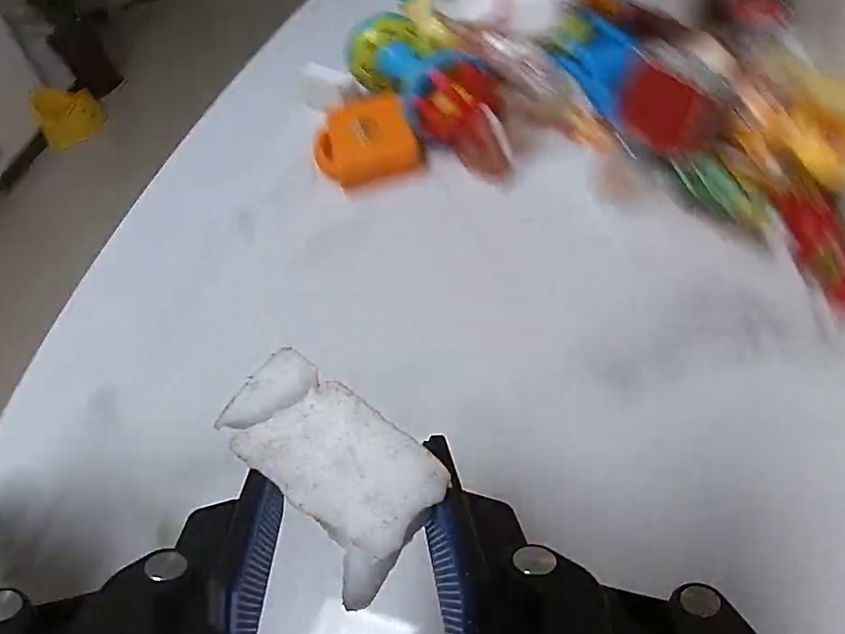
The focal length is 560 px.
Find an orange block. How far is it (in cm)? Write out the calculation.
Location: (371, 142)
Opposite edges: (317, 165), (408, 123)
Apparent span = sqrt((408 - 317)^2 + (165 - 123)^2) = 100 px
Physical span ≈ 6.6 cm
Depth = focal length * physical span / apparent span = 560 * 6.6 / 100 = 37.0 cm
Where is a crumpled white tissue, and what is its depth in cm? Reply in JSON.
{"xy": [339, 467], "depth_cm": 10.8}
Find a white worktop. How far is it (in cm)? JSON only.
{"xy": [528, 314], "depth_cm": 27.0}
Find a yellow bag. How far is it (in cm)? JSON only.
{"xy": [68, 115], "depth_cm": 221.7}
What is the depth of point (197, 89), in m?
2.175
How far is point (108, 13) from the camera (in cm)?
359.3
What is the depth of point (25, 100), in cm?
223.7
